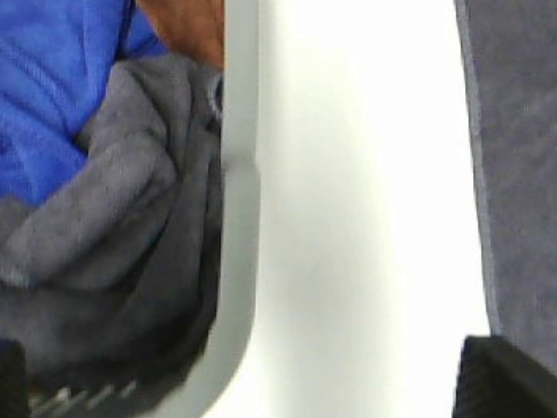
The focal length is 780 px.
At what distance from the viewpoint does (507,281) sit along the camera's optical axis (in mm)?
398

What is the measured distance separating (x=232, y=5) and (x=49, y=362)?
0.527 ft

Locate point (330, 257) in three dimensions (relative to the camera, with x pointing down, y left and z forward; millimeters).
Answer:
(25, -26, 394)

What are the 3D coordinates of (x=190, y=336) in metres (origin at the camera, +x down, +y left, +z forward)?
(0.051, 0.036, 0.314)

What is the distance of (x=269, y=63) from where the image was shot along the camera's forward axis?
1.333 feet

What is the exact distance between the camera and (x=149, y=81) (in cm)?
34.5

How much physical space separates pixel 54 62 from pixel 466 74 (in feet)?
0.69

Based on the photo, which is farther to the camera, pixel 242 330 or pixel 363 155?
pixel 363 155

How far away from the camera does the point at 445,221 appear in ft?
1.32

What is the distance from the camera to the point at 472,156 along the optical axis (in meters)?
0.41

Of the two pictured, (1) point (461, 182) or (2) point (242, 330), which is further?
(1) point (461, 182)

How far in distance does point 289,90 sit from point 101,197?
0.431 ft

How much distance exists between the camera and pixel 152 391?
212mm

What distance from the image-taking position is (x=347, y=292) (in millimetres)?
392

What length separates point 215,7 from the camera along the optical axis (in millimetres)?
374

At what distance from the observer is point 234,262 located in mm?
207

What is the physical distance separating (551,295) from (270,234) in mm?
143

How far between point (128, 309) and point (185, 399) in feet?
0.40

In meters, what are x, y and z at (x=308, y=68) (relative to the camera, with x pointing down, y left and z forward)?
(-0.074, -0.016, 0.408)

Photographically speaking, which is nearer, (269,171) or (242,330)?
(242,330)

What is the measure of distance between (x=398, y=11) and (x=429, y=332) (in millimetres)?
168
